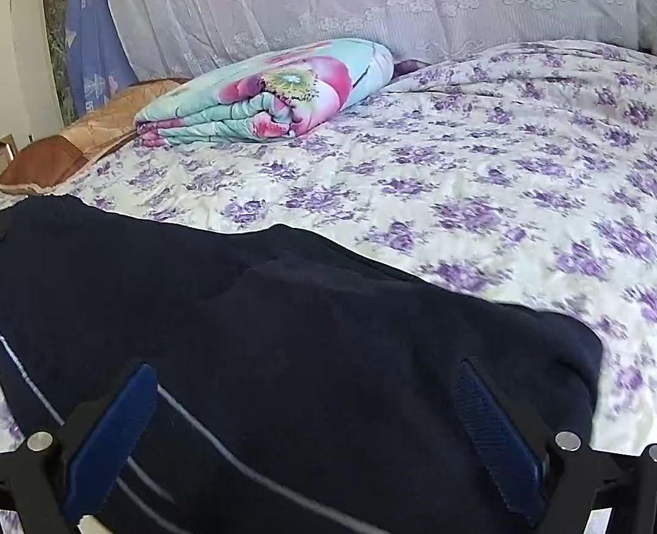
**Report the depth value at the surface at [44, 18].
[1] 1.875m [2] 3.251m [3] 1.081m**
[3]

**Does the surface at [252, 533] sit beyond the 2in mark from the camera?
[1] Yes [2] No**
[1]

